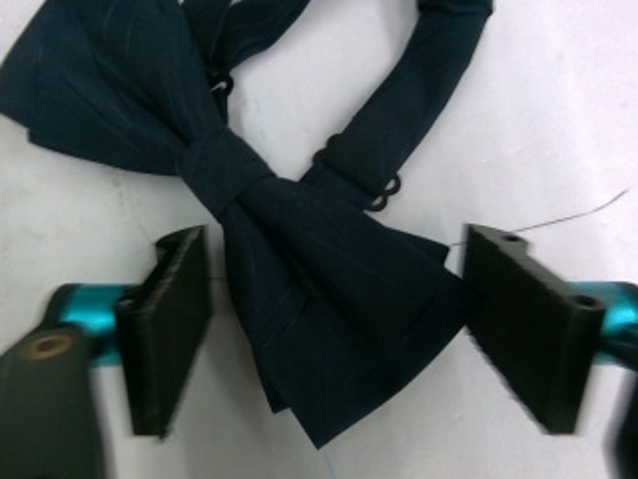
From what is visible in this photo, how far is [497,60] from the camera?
0.126 meters

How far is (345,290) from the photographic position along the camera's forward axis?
0.091 metres

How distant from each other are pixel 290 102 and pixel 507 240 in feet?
0.209

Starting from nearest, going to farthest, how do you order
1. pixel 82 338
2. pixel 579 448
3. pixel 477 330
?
1. pixel 82 338
2. pixel 477 330
3. pixel 579 448

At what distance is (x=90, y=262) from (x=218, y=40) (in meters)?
0.064

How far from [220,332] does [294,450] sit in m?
0.033

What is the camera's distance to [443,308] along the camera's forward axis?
8.3cm

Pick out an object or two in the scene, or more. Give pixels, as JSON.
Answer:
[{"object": "navy bow tie", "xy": [264, 200]}]

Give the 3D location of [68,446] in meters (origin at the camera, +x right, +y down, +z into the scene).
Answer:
(-0.027, 0.022, 0.045)

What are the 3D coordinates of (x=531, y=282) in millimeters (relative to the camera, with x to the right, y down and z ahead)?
(34, 7, 72)

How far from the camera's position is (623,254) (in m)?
0.123

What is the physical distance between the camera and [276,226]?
9.2 cm

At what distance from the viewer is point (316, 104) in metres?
0.116

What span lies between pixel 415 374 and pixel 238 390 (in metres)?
0.042

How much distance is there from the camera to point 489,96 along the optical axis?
0.124 m

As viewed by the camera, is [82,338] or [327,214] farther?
[327,214]

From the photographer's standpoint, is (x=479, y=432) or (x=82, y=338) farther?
(x=479, y=432)

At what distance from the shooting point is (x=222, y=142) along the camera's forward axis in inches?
3.57
